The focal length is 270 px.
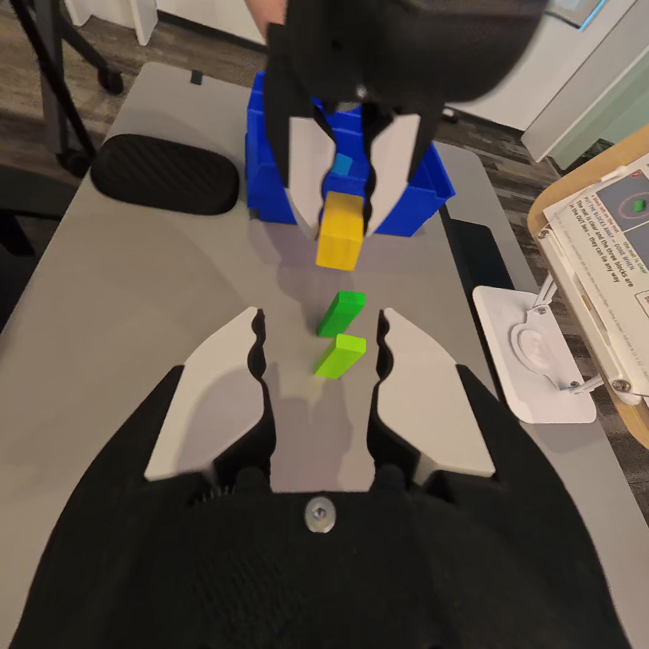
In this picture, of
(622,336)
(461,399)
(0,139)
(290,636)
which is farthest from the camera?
(0,139)

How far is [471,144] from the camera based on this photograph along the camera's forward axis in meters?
2.444

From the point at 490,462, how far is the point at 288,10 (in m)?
0.175

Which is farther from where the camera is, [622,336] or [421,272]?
[421,272]

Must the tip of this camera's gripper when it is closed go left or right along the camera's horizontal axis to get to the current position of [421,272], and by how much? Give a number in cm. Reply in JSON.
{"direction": "right", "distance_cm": 16.3}

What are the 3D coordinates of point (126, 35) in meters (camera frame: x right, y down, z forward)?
(-1.300, -1.897, 1.788)

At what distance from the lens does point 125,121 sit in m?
0.433

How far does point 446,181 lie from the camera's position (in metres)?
0.410

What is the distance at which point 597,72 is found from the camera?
2211 millimetres

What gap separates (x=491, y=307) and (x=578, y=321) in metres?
0.164

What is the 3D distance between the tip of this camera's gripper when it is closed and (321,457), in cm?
21.0

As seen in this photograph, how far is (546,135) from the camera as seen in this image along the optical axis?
2579 mm

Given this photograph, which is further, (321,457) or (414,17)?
(321,457)

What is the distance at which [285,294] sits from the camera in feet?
1.214

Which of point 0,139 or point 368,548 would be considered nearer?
point 368,548

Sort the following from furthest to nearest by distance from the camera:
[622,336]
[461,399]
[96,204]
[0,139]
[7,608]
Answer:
[0,139] → [96,204] → [622,336] → [7,608] → [461,399]

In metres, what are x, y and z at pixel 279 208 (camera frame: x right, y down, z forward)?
(-0.065, -0.167, 0.390)

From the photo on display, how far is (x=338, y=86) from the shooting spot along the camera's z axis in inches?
5.20

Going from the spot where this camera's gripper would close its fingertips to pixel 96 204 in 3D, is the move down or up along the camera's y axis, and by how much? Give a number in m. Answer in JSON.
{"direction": "up", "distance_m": 0.150}

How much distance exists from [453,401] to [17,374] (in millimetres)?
371

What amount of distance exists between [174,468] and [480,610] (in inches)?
2.41

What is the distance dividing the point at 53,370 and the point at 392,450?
1.120 feet

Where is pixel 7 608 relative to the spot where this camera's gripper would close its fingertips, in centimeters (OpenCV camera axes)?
(-22.5, 21.0, 4.9)

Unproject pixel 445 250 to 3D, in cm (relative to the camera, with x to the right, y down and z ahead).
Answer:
(22.3, -13.6, 50.0)

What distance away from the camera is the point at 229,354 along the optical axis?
96 millimetres

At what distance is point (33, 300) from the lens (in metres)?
0.287

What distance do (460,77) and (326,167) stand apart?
0.109m
